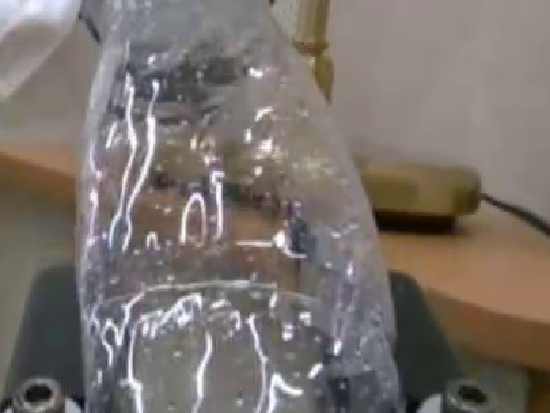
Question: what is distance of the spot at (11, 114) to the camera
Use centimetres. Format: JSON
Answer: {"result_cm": 56.3}

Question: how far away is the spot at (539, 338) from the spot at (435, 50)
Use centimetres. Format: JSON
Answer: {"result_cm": 48.5}

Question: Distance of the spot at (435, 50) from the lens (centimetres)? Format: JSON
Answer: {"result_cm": 68.5}

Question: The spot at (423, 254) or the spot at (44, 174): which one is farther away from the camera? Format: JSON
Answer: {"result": "spot at (44, 174)"}

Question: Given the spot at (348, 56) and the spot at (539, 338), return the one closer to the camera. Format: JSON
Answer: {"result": "spot at (539, 338)"}

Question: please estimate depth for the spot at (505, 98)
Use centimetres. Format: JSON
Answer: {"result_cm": 65.1}

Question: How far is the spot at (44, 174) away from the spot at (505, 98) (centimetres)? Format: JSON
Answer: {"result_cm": 44.1}

